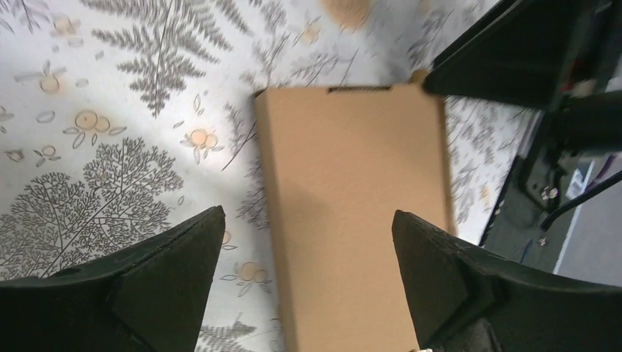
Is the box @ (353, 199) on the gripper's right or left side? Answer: Easy: right.
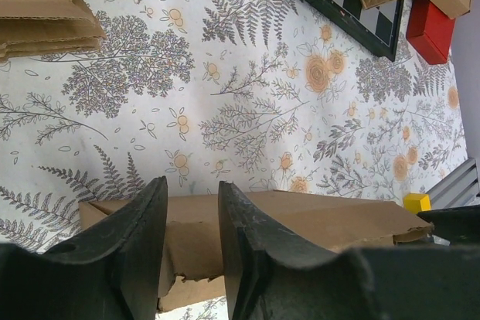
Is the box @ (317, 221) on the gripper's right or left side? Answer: Easy: right.
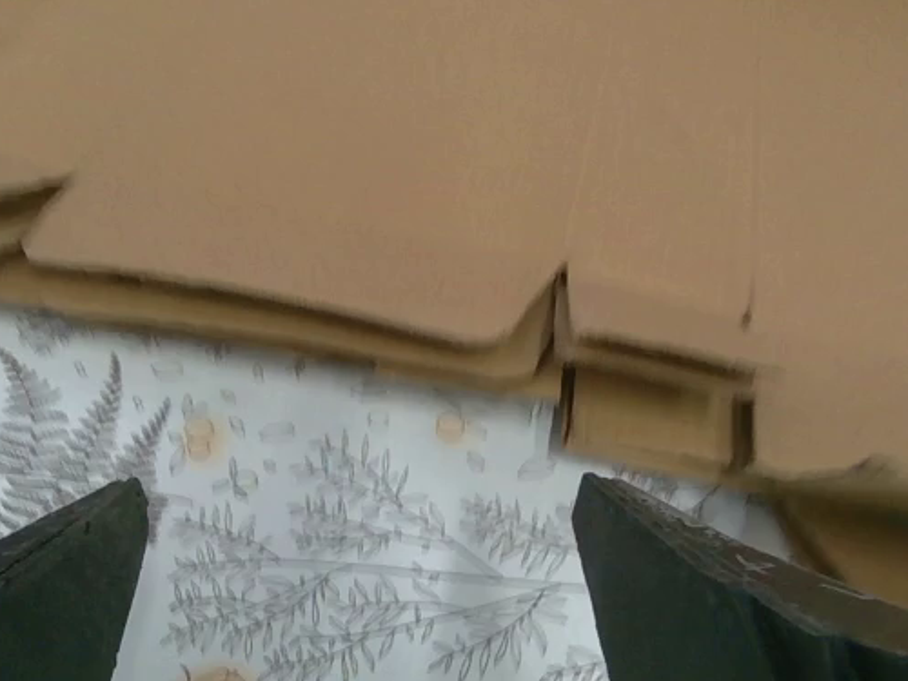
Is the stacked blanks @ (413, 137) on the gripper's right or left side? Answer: Easy: right.
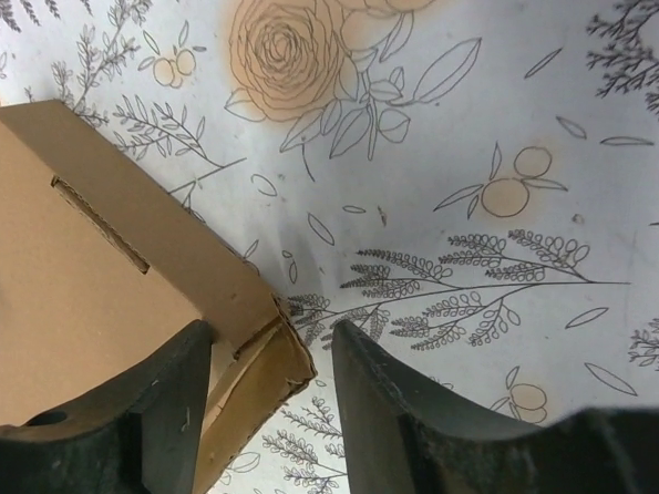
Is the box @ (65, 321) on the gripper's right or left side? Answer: Easy: left.
